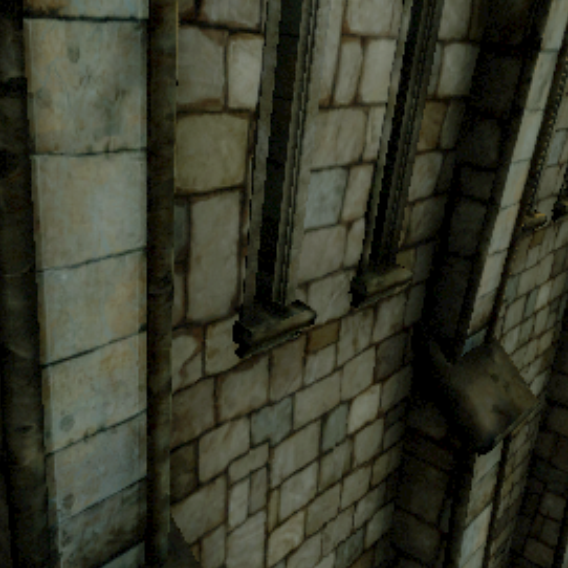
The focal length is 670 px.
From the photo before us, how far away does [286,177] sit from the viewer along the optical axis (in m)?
3.11

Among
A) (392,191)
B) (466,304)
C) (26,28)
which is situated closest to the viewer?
(26,28)

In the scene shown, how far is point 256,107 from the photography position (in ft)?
9.09

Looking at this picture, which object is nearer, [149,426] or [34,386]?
[34,386]

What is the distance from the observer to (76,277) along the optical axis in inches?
77.3

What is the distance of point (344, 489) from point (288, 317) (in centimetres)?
175

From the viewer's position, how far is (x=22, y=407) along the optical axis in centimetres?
191

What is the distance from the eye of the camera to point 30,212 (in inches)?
69.1

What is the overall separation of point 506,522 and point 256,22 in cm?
726

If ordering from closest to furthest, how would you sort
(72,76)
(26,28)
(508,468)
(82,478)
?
1. (26,28)
2. (72,76)
3. (82,478)
4. (508,468)

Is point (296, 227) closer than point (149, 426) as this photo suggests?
No

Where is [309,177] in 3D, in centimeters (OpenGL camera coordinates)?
(11, 48, -316)

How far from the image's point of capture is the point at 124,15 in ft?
6.03

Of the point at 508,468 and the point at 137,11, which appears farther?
the point at 508,468

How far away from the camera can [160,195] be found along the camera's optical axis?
208 centimetres

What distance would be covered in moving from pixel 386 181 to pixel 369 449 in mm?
1861

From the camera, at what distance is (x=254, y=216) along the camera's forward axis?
9.65 feet

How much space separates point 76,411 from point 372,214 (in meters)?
2.11

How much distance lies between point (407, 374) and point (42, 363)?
3230 millimetres

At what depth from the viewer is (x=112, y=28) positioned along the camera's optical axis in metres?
1.82

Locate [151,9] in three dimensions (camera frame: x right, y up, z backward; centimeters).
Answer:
(-36, 73, -189)

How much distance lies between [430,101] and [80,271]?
2.52m

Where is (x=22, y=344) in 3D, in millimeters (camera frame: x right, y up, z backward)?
(-728, -175, -1845)
